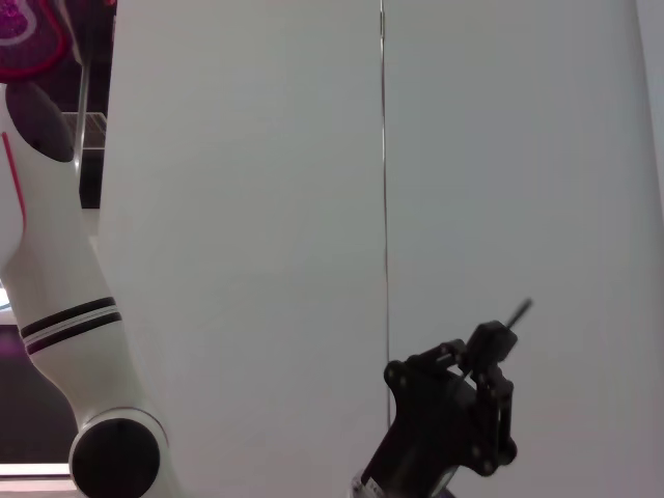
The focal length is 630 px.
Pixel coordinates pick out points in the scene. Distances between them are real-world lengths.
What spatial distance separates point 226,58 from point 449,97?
1.048 feet

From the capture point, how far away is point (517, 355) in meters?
0.820

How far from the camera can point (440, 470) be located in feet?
1.659

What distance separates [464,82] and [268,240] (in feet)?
1.153

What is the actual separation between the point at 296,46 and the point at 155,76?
0.203 meters

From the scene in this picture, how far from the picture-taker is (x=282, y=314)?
83.7 cm

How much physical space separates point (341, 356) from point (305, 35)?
1.493ft

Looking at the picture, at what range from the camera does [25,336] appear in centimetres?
46.7

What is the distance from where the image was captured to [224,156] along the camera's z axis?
0.872 meters

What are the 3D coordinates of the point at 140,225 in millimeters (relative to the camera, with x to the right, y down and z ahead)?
(-269, -34, 855)

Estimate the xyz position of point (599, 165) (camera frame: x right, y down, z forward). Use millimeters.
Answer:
(352, -116, 859)

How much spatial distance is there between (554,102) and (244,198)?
449 millimetres

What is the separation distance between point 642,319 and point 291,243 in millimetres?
471

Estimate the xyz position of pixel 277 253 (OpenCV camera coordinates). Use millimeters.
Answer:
(-84, 4, 850)

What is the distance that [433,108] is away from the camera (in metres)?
0.878

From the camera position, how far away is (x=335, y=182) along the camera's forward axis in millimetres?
865

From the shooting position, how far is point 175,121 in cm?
88.0

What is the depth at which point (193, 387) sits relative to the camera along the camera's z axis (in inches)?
32.32
